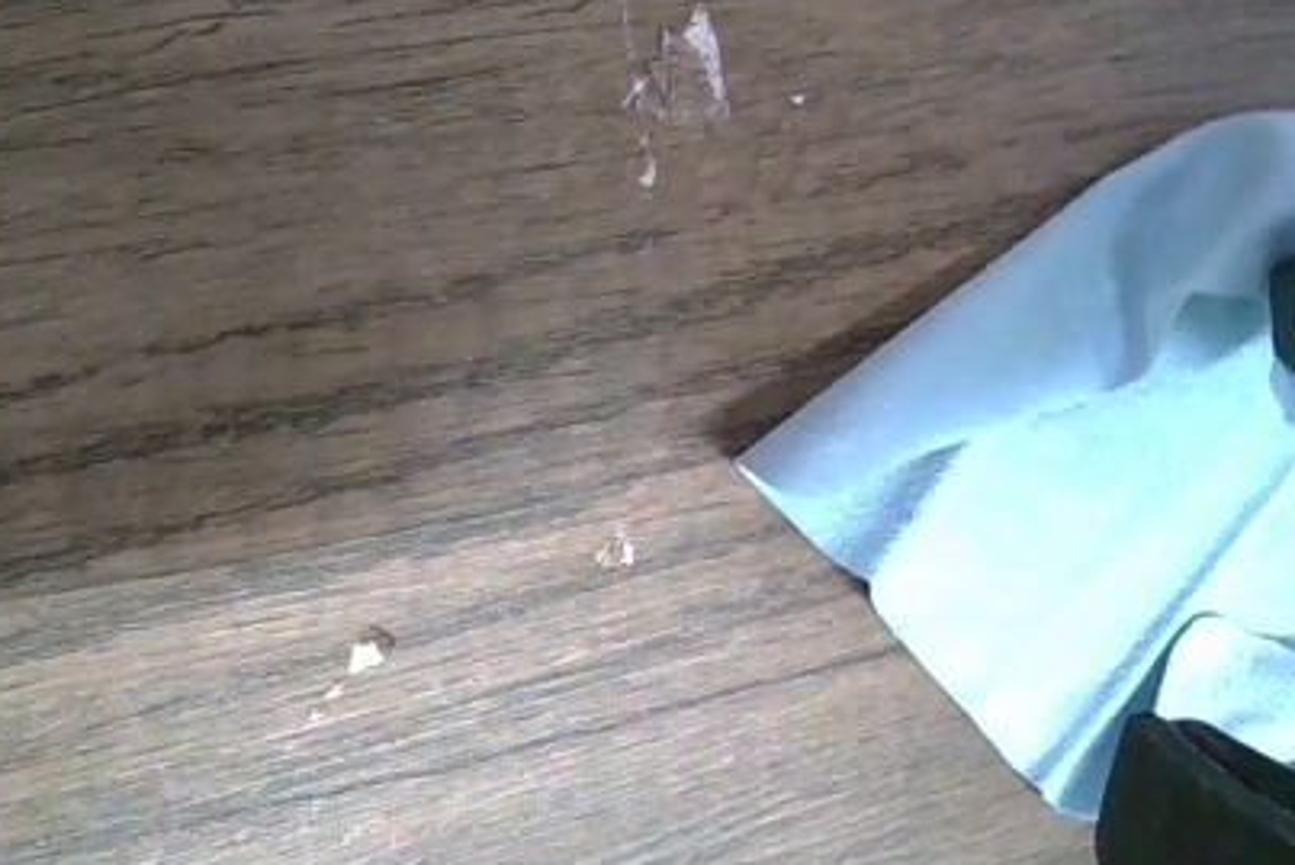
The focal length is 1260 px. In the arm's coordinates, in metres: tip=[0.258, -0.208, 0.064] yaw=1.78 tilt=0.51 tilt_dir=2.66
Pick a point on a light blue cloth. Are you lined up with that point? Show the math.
Light blue cloth: at (1107, 516)
Where the gripper would land: (380, 617)
Error right in the picture ≈ 0.108 m
Error up in the picture ≈ 0.005 m
Picture right, in the arm's axes = (cos(yaw), sin(yaw)) = (cos(1.78), sin(1.78)) = (-0.208, 0.978)
Picture up, in the arm's axes = (-sin(yaw), cos(yaw)) = (-0.978, -0.208)
Move = error right * picture right + error up * picture up = 0.108 * (-0.208, 0.978) + 0.005 * (-0.978, -0.208) = (-0.027, 0.105) m
New position = tip + move = (0.258, -0.208) + (-0.027, 0.105) = (0.231, -0.103) m
Distance to move = sqrt((-0.027)^2 + 0.105^2) = 0.108 m
Lined up (within 0.02 m)? 0.108 >= 0.02, so no
